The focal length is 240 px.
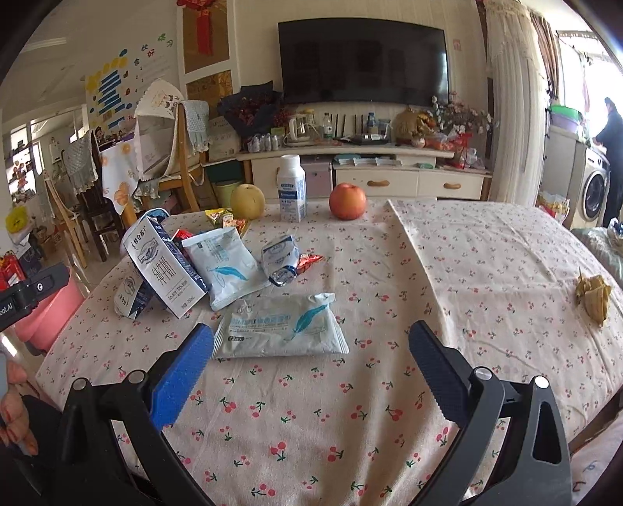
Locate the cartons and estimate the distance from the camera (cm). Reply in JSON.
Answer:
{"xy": [164, 269], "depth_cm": 25.7}

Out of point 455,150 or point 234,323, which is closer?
point 234,323

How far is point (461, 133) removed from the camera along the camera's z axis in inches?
50.72

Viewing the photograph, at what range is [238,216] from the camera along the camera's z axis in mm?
506

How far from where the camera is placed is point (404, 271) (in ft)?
1.086

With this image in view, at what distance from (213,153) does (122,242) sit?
129.4 cm

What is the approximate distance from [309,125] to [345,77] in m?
0.455

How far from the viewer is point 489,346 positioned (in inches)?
8.04

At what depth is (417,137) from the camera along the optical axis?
4.420 feet

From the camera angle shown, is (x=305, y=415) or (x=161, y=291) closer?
(x=305, y=415)

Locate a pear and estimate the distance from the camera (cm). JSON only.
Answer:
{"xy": [247, 201], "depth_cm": 49.1}

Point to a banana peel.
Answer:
(594, 294)

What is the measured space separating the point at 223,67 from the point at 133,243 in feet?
6.016

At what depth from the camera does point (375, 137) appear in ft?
4.571

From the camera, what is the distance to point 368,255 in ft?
1.227

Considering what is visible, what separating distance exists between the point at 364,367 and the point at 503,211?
0.596 meters

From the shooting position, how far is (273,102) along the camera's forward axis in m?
1.368

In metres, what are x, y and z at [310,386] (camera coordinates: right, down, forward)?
(-0.003, 0.120, 0.202)

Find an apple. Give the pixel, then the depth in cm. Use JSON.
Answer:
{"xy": [347, 201], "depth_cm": 46.0}

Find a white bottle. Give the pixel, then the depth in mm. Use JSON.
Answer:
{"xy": [291, 189], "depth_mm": 456}

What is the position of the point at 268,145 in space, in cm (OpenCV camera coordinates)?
(-28.8, -72.3, 140.5)

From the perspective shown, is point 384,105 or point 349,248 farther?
point 384,105

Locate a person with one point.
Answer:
(611, 156)
